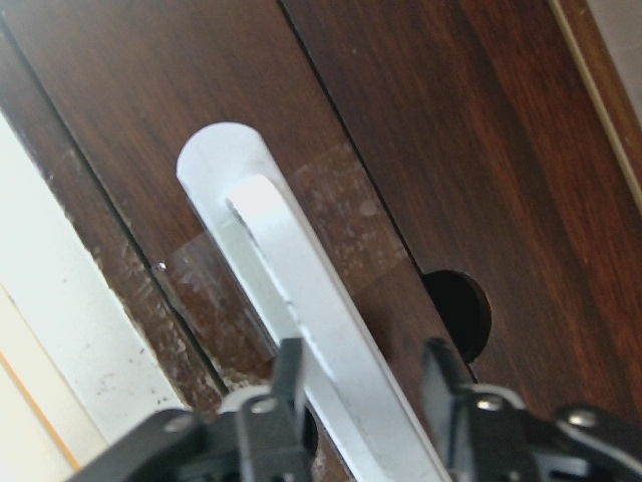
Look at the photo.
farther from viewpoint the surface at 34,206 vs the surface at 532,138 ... surface at 532,138
